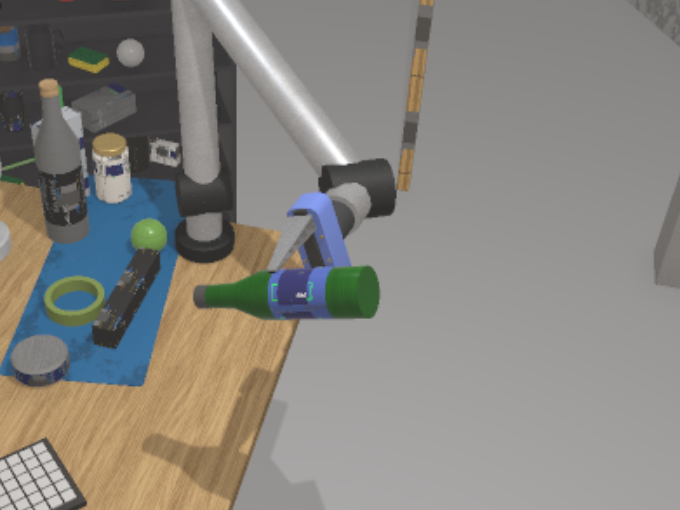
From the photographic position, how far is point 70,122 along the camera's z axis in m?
1.744

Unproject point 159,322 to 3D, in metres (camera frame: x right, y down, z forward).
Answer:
(-0.294, 0.110, 1.615)

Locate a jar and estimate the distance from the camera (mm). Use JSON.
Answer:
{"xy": [112, 167], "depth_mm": 1797}

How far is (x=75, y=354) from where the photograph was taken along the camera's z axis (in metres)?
1.548

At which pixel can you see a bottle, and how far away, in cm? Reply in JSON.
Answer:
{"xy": [60, 171], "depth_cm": 165.8}

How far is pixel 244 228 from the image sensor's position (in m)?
1.822

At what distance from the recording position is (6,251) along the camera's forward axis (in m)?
1.709

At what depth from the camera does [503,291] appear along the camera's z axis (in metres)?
2.953

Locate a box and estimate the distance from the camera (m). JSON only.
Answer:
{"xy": [126, 298], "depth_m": 1.593}

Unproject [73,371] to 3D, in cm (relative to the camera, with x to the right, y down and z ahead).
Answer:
(-40.8, 17.9, 152.0)

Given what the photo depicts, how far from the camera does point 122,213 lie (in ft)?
6.015

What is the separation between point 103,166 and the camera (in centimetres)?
179.5

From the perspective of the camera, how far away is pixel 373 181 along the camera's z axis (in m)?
1.348
